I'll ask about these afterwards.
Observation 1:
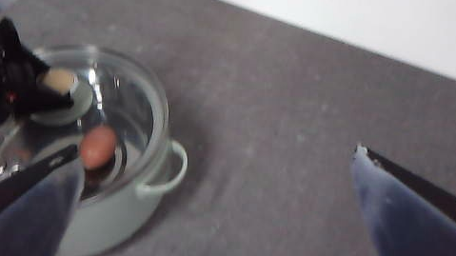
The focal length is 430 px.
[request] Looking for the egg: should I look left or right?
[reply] Left.
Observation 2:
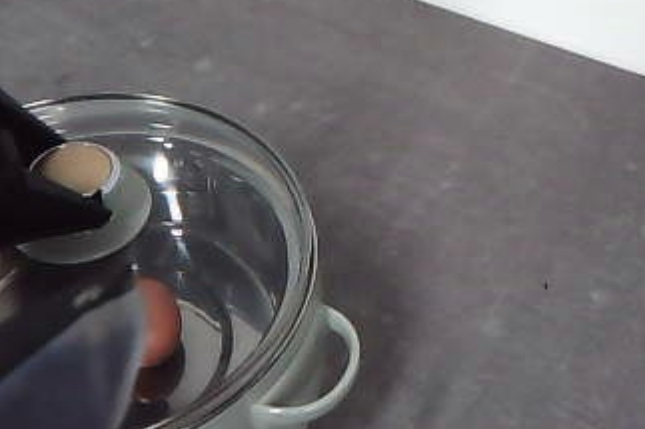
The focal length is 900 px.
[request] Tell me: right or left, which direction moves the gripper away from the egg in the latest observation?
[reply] Right.
